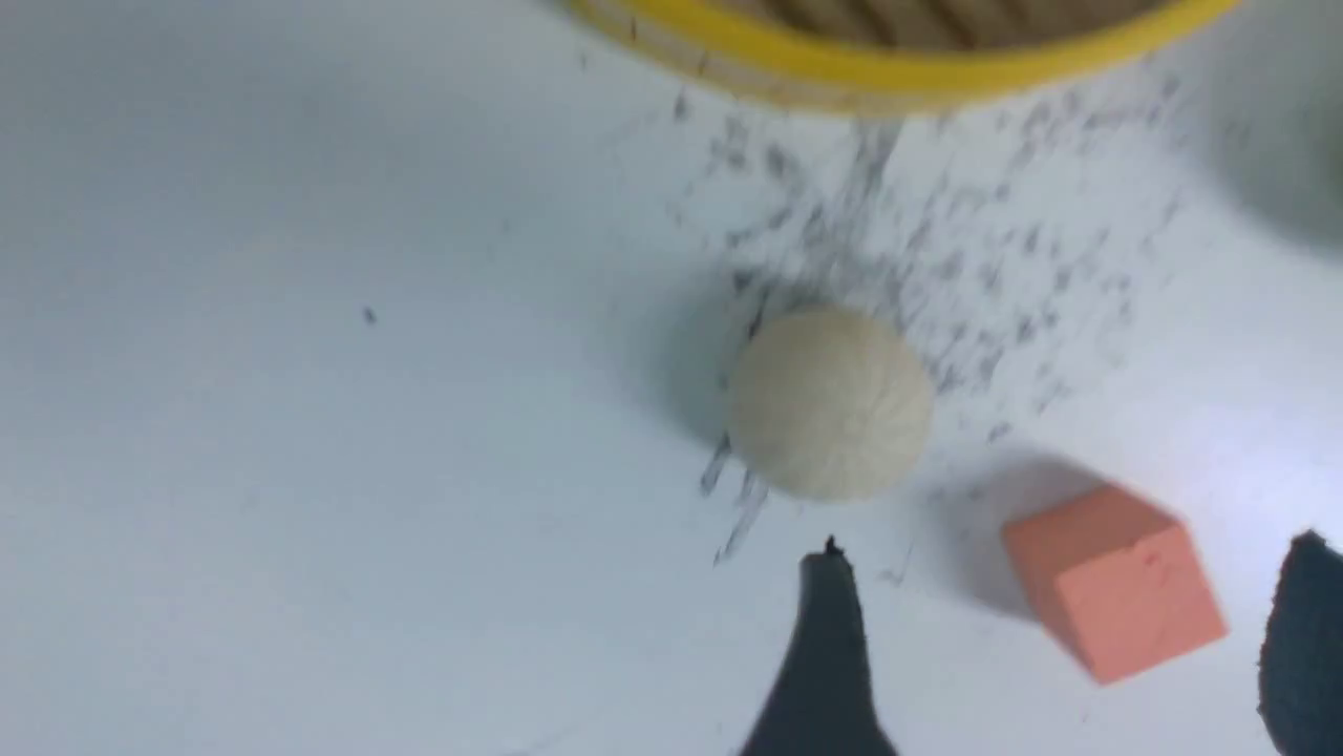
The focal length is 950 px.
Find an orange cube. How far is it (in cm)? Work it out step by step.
Pixel: (1103, 554)
Edge pixels: (1080, 498), (1149, 668)
Size in pixels = √((1149 − 1080)² + (668 − 498)²) = 183 px
Real size ≈ 5.0 cm
Distance = focal length × real size ÷ size in pixels = 950 × 5.0 ÷ 183 = 26.0 cm
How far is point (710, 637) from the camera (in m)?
0.282
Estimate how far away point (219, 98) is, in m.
0.257
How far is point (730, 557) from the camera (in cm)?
27.8
